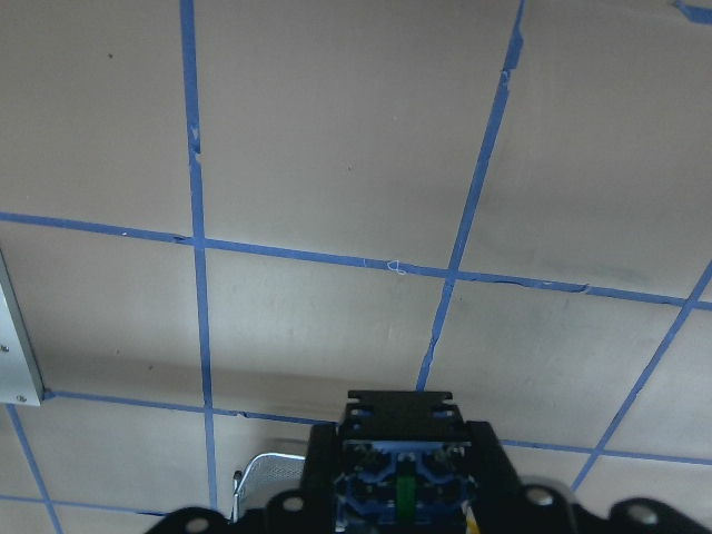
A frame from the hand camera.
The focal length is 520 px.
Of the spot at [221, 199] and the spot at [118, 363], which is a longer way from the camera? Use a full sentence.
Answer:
Of the spot at [221, 199] and the spot at [118, 363], the more distant from the viewpoint is the spot at [118, 363].
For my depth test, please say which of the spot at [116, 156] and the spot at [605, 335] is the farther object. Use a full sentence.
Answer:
As for the spot at [116, 156] and the spot at [605, 335], the farther away is the spot at [605, 335].
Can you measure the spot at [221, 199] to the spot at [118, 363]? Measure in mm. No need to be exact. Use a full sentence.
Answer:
The 3D distance between the spot at [221, 199] and the spot at [118, 363] comes to 250 millimetres.
